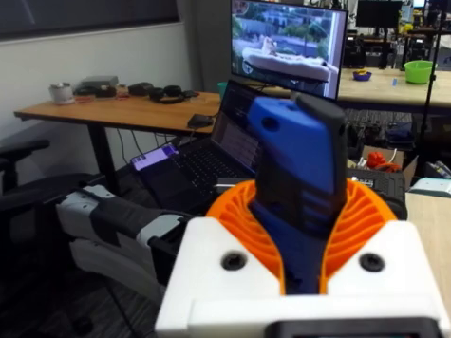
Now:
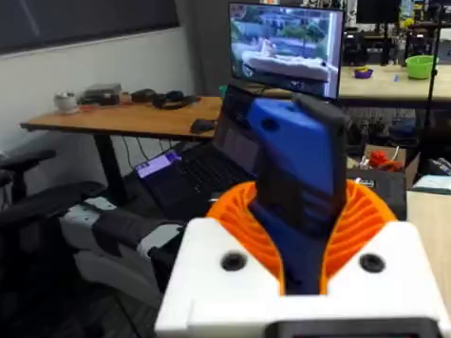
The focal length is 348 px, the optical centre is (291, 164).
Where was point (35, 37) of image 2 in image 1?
[32, 25]
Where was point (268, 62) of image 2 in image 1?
[268, 59]
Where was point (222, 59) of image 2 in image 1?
[222, 55]
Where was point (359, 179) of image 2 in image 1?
[357, 180]
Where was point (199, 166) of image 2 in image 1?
[197, 161]
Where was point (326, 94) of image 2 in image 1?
[325, 94]
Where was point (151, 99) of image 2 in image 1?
[148, 93]
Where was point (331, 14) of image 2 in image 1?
[334, 14]
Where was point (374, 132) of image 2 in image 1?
[370, 135]
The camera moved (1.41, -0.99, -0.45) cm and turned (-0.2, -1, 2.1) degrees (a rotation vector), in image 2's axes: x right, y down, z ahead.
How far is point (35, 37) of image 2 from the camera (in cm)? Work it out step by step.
Match in image 1: (32, 25)
Lens distortion: small
Corrected for the turn = (32, 25) rotated by (0.2, 1, -2.1) degrees = (36, 35)
Disparity in y = 35 - 37 = -2 px, too small to triangulate
Estimated depth ~ 202.9 cm
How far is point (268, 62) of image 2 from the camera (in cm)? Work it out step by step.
Match in image 1: (268, 59)
Lens distortion: small
Corrected for the turn = (268, 59) rotated by (0.2, 1, -2.1) degrees = (270, 59)
Disparity in y = 59 - 62 = -3 px, too small to triangulate
Estimated depth ~ 163.5 cm
